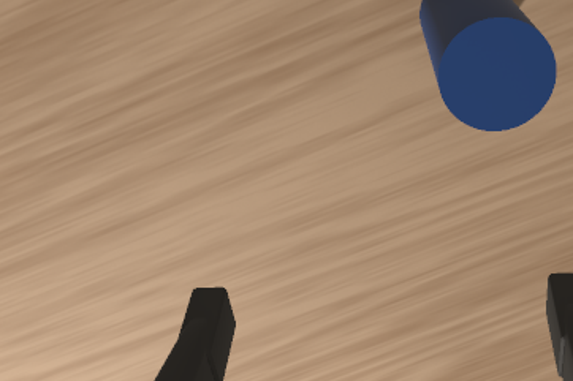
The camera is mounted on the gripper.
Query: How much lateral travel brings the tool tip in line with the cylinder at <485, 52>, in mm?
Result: 22 mm right
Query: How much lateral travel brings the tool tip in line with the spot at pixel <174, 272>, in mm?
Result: 79 mm left
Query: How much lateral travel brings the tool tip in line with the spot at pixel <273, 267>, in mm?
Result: 44 mm left
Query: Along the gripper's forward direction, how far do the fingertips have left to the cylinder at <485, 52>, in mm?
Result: 54 mm
